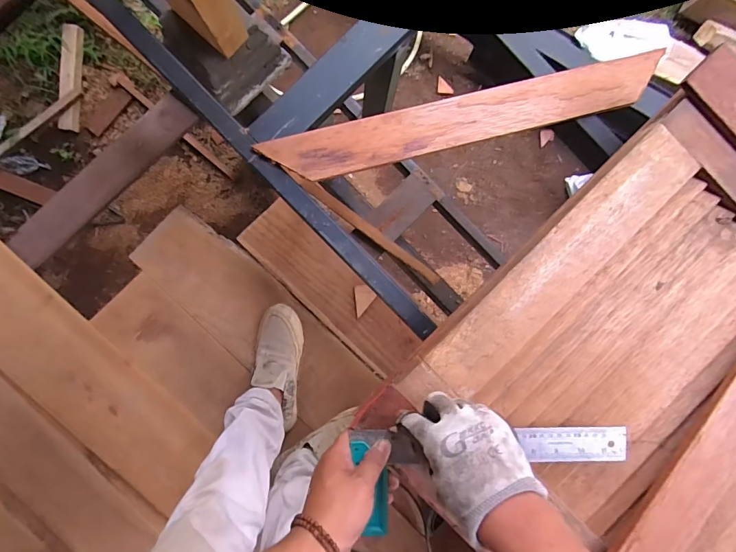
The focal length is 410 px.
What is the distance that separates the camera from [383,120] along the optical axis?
54.4 centimetres

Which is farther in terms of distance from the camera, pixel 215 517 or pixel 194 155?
pixel 194 155

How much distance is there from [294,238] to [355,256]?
0.394m

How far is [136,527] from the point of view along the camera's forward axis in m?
0.895

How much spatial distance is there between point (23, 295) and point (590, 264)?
1087mm

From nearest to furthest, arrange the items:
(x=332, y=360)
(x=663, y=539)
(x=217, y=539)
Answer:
(x=663, y=539), (x=217, y=539), (x=332, y=360)

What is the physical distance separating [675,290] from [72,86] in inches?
77.29

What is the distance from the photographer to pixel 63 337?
2.879 ft

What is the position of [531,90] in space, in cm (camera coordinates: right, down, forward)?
(21.7, -24.6, 54.0)

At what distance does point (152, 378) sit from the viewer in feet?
3.012

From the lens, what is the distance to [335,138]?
54.0cm

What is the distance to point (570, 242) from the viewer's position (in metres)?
0.455

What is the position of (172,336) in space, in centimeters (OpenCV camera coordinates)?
(-44.2, 13.6, 92.5)

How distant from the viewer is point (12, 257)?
89.6cm

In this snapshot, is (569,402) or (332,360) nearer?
(569,402)

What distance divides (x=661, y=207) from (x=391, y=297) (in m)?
0.333

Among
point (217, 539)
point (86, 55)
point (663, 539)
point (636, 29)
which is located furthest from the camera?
point (86, 55)

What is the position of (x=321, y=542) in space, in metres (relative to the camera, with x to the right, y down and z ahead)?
(-0.040, 0.230, 0.353)

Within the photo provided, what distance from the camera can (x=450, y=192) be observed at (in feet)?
5.452

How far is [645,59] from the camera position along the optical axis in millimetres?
541

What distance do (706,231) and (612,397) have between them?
8.61 inches

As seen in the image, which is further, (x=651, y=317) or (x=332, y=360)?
(x=332, y=360)

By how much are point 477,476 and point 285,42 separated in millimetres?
951
